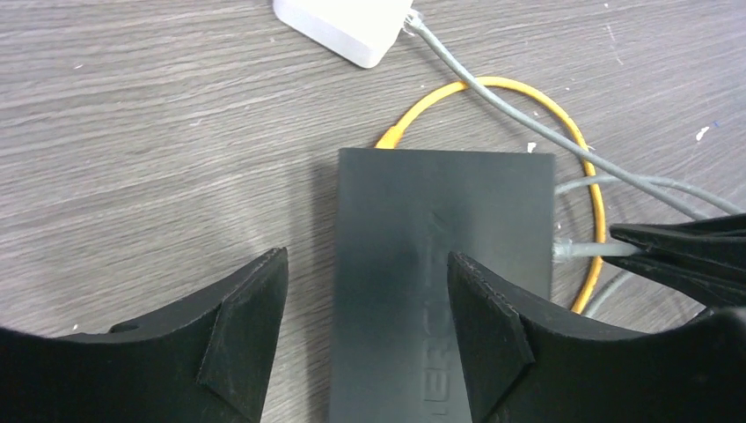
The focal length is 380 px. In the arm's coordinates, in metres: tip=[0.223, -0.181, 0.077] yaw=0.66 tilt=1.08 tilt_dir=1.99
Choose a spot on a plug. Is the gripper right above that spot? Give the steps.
Plug: at (353, 26)
Spot straight below the gripper: (342, 261)
Gap right in the picture: about 0.007 m
Gap up in the picture: about 0.125 m
Picture right, in the arm's axes = (cos(yaw), sin(yaw)) = (cos(0.66), sin(0.66)) = (0.790, 0.613)
Picture up, in the arm's axes = (-sin(yaw), cos(yaw)) = (-0.613, 0.790)
Move = gap right * picture right + gap up * picture up = 0.007 * (0.790, 0.613) + 0.125 * (-0.613, 0.790) = (-0.071, 0.103) m
New position = tip + move = (0.223, -0.181) + (-0.071, 0.103) = (0.152, -0.078) m
Distance to move = sqrt((-0.071)^2 + 0.103^2) = 0.125 m
Lined up (within 0.02 m)? 0.125 >= 0.02, so no
